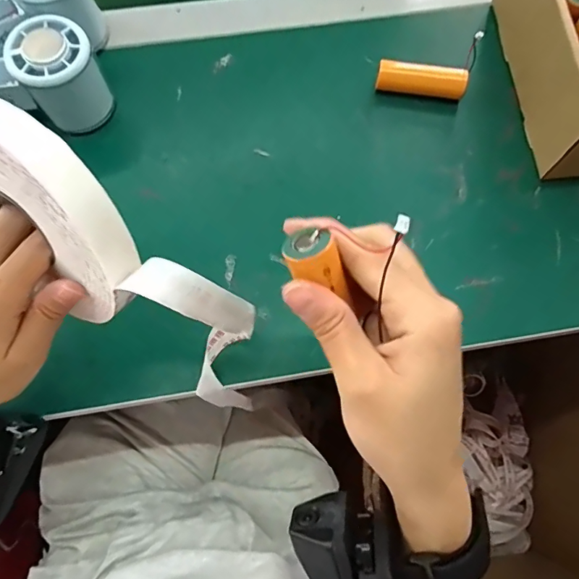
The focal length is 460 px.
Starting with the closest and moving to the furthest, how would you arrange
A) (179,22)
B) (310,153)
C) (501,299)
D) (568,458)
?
(501,299)
(310,153)
(179,22)
(568,458)

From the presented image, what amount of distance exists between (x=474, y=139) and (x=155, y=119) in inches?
10.33

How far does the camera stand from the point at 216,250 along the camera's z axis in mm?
367

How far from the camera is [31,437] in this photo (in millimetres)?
283

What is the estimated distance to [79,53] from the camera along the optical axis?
0.329 meters

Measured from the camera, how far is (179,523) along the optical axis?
0.388 metres

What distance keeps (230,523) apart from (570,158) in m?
0.408

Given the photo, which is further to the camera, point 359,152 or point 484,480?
point 484,480

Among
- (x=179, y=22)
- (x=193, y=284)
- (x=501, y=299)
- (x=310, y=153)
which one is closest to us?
(x=193, y=284)

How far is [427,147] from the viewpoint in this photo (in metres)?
0.376

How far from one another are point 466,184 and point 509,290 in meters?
0.092

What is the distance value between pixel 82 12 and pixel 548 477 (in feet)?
3.073

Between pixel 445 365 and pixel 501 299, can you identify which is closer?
pixel 445 365

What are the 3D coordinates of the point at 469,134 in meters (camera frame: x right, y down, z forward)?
(0.147, -0.126, 0.379)

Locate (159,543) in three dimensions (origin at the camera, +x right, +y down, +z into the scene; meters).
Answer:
(-0.111, 0.218, 0.377)

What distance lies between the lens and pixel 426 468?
0.177 m

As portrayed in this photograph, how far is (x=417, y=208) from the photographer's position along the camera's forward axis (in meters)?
0.361

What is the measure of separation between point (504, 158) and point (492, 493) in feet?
2.144

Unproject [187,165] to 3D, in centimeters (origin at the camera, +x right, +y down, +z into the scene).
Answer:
(-8.4, -10.1, 38.3)

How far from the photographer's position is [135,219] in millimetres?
375

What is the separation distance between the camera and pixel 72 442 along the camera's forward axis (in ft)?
1.491

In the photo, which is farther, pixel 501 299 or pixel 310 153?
pixel 310 153

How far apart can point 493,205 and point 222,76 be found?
24.6 centimetres
